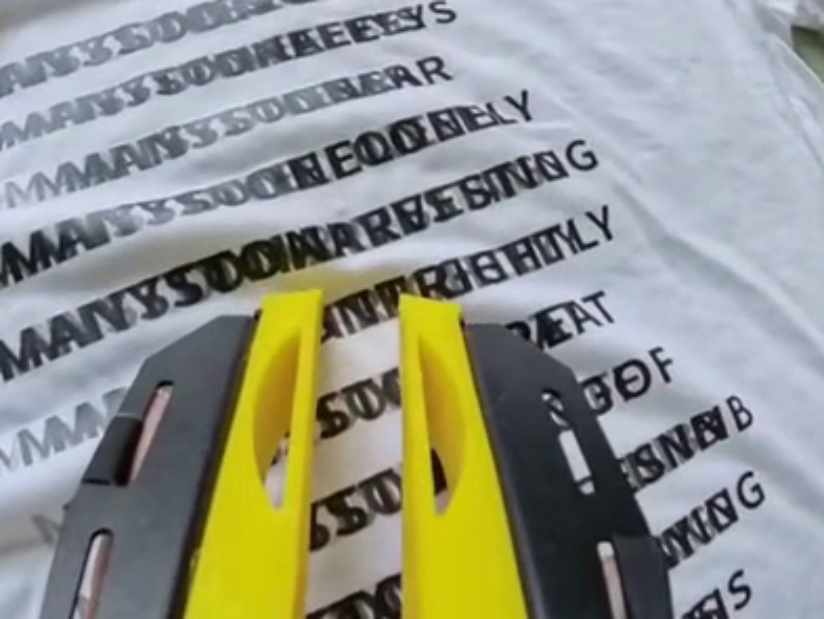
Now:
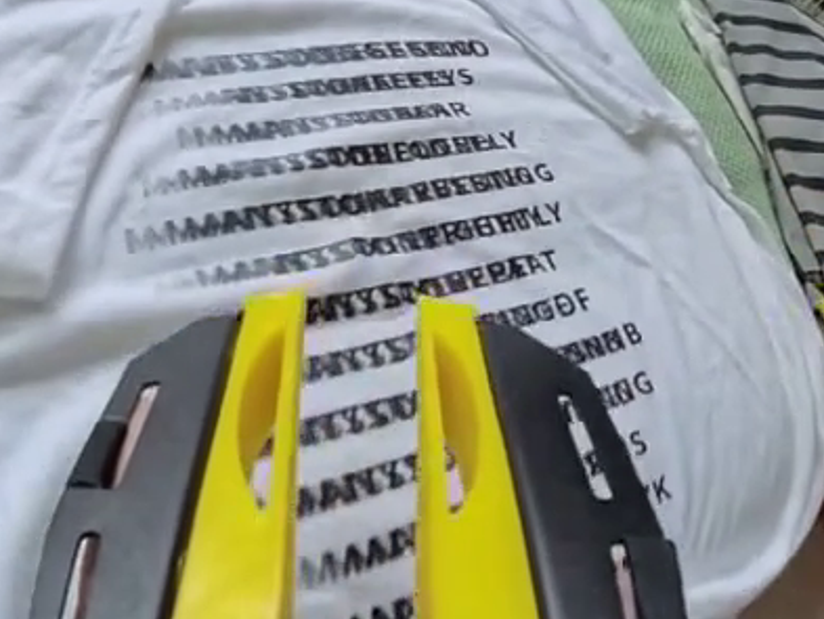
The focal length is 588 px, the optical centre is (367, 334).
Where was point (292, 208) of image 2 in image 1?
[160, 290]
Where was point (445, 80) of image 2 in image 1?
[410, 23]
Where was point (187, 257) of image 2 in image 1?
[3, 412]
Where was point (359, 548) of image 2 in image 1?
out of view
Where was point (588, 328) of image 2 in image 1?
[665, 417]
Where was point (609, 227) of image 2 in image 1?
[687, 230]
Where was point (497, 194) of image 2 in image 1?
[508, 202]
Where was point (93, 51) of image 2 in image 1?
out of view
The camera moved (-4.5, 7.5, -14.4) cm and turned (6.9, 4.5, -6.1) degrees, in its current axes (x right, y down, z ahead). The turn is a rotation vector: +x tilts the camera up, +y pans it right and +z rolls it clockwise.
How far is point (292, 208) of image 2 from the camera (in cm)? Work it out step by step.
Same point in image 1: (160, 290)
Lens distortion: too large to triangulate
Estimated depth ≈ 33.5 cm
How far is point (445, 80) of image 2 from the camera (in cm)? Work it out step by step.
Same point in image 1: (410, 23)
Lens distortion: too large to triangulate
Estimated depth ≈ 41.9 cm
